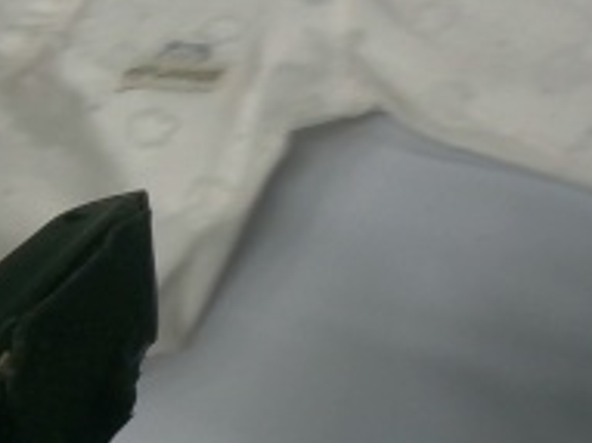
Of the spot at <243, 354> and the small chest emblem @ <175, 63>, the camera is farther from the small chest emblem @ <175, 63>.
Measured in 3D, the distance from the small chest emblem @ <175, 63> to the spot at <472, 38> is 4 inches.
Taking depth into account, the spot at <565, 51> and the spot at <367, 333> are 4 inches apart.
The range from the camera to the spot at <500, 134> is 7 inches.
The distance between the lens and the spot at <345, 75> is 8 inches.
